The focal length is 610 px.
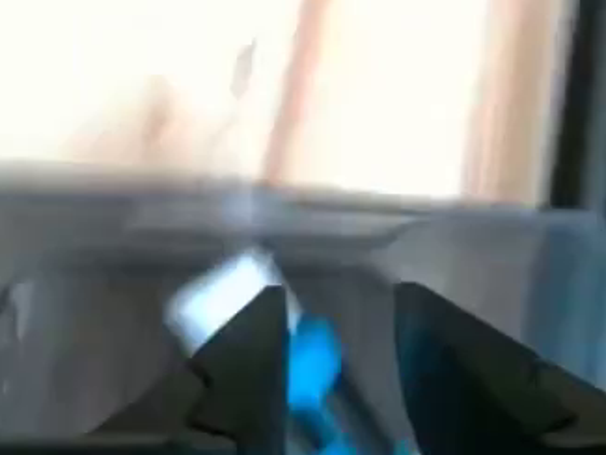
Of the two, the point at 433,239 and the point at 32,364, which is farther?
the point at 433,239

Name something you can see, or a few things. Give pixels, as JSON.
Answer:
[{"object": "blue bottle", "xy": [312, 366]}]

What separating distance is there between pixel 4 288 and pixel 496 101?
0.157 metres

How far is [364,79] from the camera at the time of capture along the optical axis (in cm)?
18.4

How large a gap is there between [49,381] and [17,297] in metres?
0.023

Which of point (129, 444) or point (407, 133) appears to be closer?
point (129, 444)

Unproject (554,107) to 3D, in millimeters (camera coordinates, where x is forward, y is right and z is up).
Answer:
(204, 85, 41)

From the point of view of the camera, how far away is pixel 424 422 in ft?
0.290

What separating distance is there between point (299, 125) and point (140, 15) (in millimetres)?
54

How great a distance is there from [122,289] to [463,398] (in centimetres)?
10.9

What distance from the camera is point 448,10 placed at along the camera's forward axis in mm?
193

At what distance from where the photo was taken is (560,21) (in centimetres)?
20.6

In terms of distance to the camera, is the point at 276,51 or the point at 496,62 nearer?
the point at 276,51

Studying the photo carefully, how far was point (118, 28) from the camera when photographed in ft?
0.534

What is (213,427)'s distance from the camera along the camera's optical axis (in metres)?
0.059

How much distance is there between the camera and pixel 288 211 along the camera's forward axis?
0.174 m

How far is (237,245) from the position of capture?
16.9 centimetres

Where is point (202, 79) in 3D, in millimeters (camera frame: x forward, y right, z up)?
(169, -29, 42)
